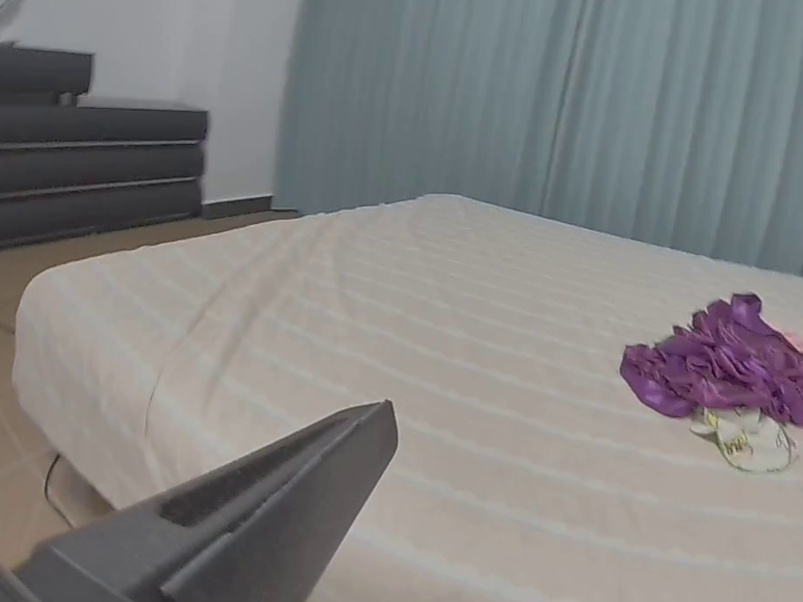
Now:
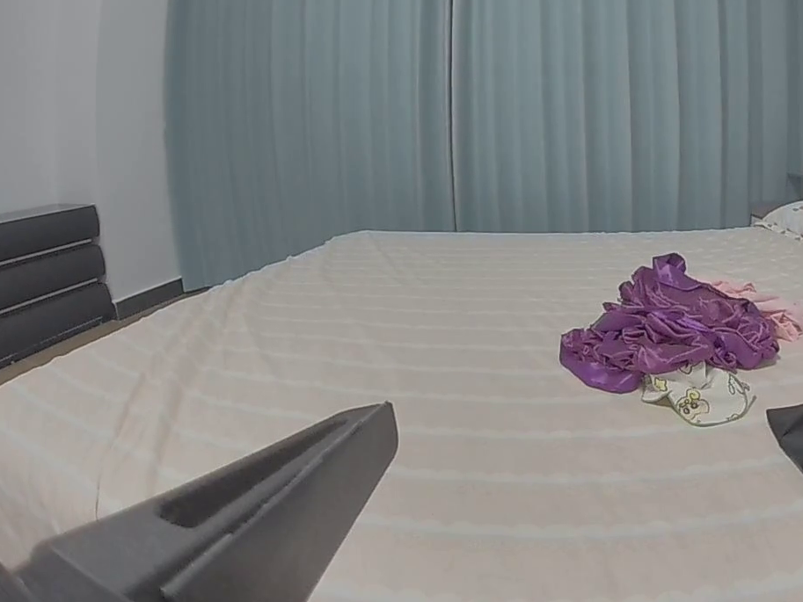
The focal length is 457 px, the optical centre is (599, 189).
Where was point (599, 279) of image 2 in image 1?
[673, 299]
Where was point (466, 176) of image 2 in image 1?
[564, 166]
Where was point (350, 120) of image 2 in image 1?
[466, 88]
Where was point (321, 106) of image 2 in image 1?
[442, 69]
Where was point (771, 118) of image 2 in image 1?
out of view
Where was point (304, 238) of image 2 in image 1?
[398, 187]
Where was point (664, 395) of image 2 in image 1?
[713, 431]
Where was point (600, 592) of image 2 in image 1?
[608, 601]
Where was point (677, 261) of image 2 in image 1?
[754, 302]
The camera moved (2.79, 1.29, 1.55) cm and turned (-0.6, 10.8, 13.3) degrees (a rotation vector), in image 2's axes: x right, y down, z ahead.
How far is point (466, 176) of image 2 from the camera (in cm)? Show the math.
Match in image 1: (564, 166)
Lens distortion: small
Corrected for the turn = (564, 166) rotated by (0.6, -10.8, -13.3) degrees = (471, 180)
Parallax in x = 471 − 466 = 5 px, too small to triangulate
Estimated depth ≈ 193.9 cm
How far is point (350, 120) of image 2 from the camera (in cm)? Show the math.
Match in image 1: (466, 88)
Lens distortion: too large to triangulate
Estimated depth ≈ 188.3 cm
